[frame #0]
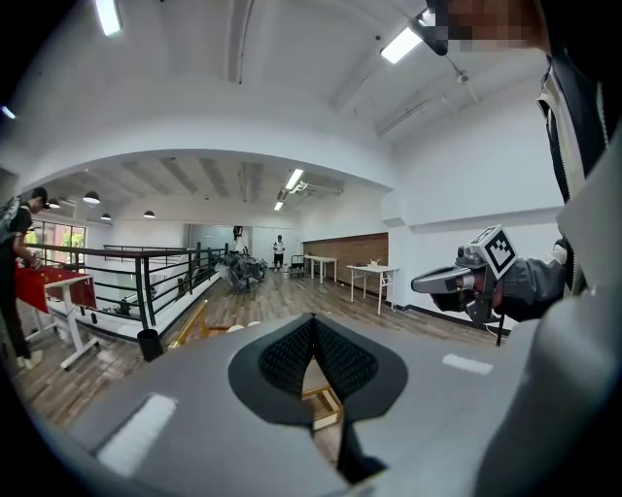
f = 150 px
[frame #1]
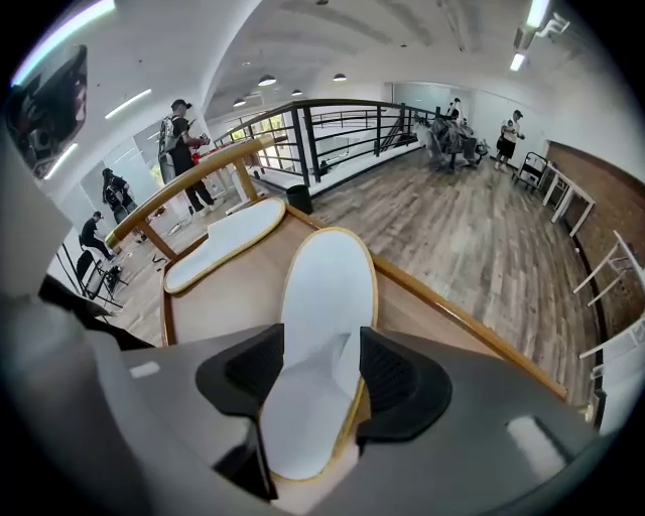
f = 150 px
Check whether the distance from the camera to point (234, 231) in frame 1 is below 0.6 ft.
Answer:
Nope.
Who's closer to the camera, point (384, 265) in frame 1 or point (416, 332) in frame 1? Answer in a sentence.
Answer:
Comparing point (384, 265) in frame 1 with point (416, 332) in frame 1, the nearer to the camera is point (416, 332) in frame 1.
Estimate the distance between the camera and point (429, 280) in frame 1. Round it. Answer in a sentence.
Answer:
Point (429, 280) in frame 1 appears at a camera distance of 3 ft.
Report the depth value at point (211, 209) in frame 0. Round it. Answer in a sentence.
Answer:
Measured from the camera, point (211, 209) in frame 0 is 17 ft away.
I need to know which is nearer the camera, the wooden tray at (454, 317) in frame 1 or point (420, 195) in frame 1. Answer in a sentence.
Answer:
Depth-wise, of the wooden tray at (454, 317) in frame 1 and point (420, 195) in frame 1, the nearer is the wooden tray at (454, 317) in frame 1.
